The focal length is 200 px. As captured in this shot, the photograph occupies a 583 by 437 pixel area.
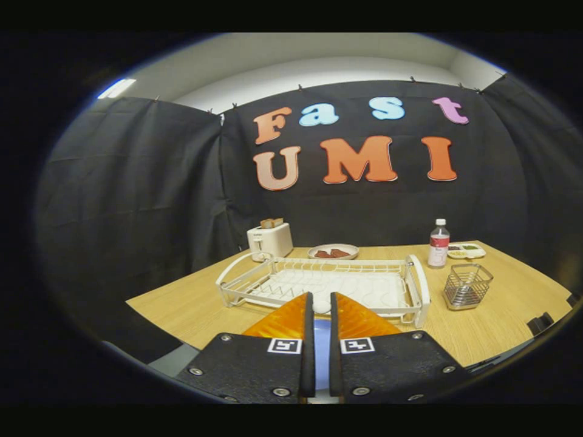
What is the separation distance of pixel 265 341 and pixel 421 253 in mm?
805

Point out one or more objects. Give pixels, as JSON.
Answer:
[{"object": "desk", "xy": [504, 327]}, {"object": "white dish rack", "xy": [413, 285]}]

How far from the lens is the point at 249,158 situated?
3.508 ft

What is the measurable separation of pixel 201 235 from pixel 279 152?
2.244ft

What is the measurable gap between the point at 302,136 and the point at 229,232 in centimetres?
74.4

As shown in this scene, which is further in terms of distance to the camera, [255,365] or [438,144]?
[438,144]

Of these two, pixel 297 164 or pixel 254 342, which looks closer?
pixel 254 342

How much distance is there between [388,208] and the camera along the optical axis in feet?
2.647

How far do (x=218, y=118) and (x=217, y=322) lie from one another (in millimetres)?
1398

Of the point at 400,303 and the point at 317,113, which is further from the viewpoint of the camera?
the point at 317,113

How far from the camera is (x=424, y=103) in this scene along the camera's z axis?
0.664 meters

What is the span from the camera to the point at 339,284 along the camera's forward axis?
502mm

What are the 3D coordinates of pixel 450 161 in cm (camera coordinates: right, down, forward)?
(71.7, -31.6, 66.1)

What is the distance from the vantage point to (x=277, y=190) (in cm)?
101.5

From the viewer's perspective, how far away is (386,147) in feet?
2.555

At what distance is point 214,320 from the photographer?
1.188ft

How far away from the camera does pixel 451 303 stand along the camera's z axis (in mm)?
265

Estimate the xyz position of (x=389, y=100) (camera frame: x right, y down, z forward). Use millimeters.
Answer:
(462, -692, 736)
